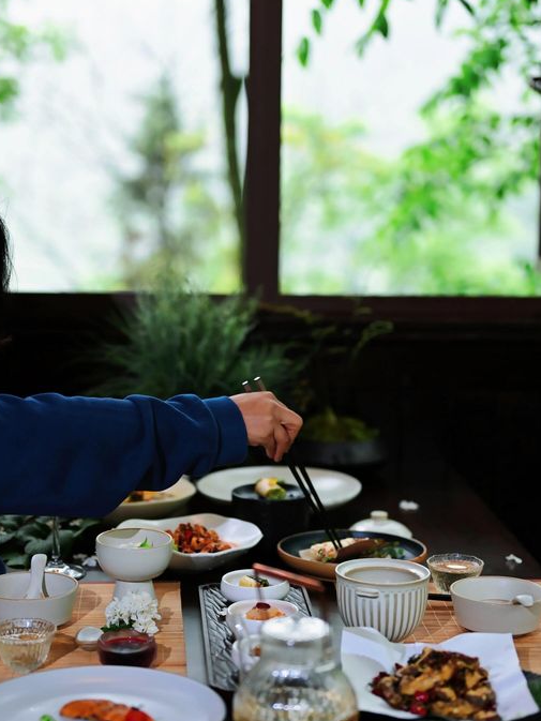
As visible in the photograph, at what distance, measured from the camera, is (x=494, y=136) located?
19.3ft

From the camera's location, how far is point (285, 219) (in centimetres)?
653

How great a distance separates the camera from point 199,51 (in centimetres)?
582

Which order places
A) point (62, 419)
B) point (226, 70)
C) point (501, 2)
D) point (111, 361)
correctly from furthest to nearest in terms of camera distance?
point (226, 70) → point (501, 2) → point (111, 361) → point (62, 419)

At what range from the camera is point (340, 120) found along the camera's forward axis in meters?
6.23

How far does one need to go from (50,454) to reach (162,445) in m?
0.14

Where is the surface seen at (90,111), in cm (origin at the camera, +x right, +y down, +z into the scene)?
(-98, -135, 609)

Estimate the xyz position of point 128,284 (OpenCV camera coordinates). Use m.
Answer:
(-0.79, -0.42, 6.22)

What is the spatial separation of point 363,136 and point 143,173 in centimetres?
125

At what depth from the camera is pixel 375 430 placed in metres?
2.70

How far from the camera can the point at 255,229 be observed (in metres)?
3.22

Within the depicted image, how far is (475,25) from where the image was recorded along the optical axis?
4928 millimetres

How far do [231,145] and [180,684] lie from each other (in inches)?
191

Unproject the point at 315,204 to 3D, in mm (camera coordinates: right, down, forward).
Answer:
(257, -896, 6454)

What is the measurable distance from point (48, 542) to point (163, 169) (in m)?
4.67

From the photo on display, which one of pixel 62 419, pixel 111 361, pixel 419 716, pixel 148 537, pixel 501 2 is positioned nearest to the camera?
pixel 419 716

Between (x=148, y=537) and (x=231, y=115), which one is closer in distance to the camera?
(x=148, y=537)

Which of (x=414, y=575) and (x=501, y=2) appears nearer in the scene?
(x=414, y=575)

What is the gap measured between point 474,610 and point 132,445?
1.62ft

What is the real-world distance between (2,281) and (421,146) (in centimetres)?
467

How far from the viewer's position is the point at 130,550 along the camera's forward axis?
5.32 ft

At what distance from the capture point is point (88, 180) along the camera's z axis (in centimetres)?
620

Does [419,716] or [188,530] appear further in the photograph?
[188,530]
